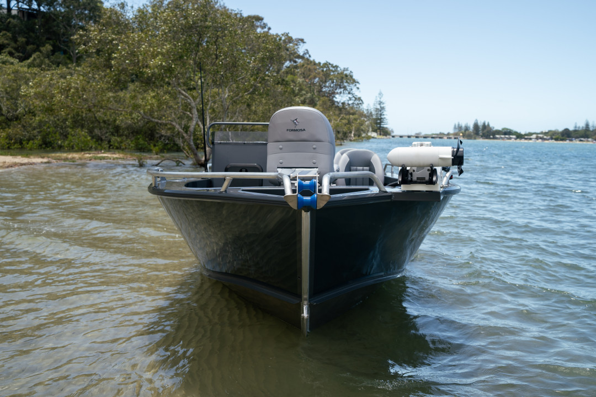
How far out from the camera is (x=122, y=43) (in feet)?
57.8

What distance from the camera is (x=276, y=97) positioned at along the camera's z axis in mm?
31359

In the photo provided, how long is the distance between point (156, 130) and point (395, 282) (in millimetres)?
26093

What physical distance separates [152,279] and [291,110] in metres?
2.75

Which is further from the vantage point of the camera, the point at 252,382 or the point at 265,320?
the point at 265,320

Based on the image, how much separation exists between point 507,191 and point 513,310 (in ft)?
41.8

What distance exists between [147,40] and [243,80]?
4.39m

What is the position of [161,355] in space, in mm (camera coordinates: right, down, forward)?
(-1138, 1313, 3721)

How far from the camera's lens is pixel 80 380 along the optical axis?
331 cm

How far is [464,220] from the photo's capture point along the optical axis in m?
10.6

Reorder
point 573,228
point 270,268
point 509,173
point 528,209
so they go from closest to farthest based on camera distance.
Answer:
point 270,268
point 573,228
point 528,209
point 509,173

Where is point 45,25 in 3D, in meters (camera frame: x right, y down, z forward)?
(-28.00, -19.25, 49.34)

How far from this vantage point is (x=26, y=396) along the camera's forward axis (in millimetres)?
3078

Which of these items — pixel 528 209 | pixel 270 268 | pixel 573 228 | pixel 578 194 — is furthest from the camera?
pixel 578 194

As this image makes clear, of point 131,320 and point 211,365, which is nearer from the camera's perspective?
point 211,365

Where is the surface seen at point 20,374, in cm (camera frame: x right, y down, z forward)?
(-208, 132, 334)

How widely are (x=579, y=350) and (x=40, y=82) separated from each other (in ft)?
79.7

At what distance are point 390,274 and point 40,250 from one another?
5.14m

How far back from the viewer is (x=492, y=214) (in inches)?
451

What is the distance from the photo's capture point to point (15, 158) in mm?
20156

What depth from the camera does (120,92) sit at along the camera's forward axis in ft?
85.4

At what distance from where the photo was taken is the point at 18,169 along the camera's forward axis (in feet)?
55.5

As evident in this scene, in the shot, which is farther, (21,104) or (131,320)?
(21,104)
